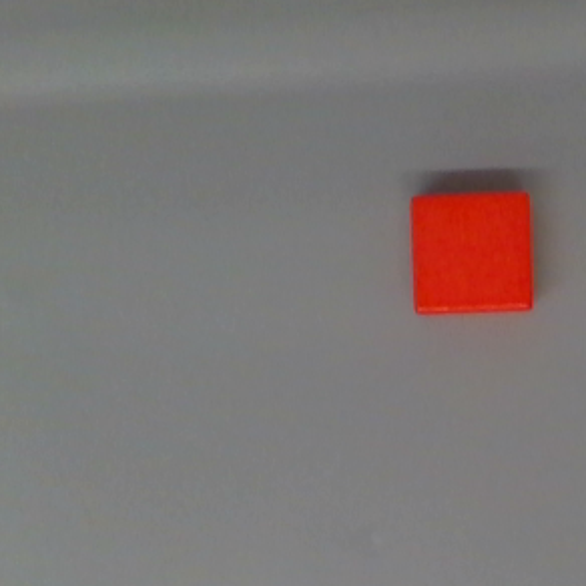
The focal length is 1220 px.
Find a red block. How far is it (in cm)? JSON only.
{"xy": [472, 239], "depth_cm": 45.6}
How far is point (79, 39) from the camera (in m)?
0.468
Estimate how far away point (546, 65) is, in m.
0.474
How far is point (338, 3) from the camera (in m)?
0.471
